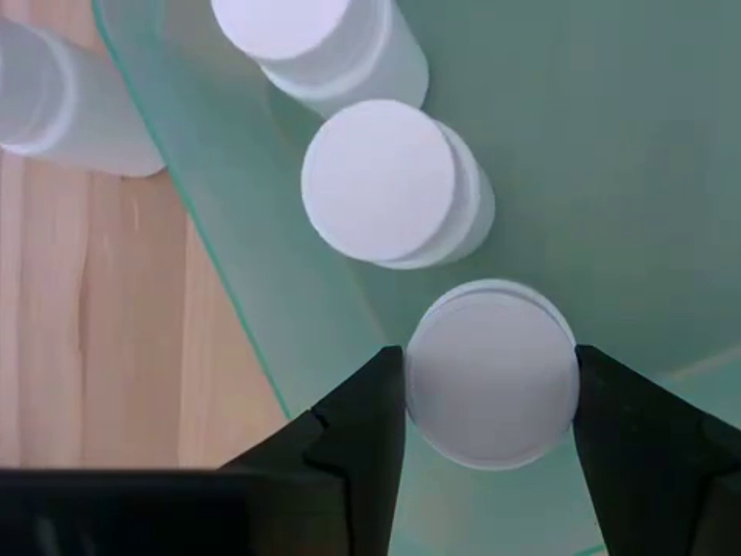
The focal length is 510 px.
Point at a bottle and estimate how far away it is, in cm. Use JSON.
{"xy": [21, 91], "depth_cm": 13.7}
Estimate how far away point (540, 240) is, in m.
0.170
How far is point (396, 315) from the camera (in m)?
0.180
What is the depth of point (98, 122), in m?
0.161
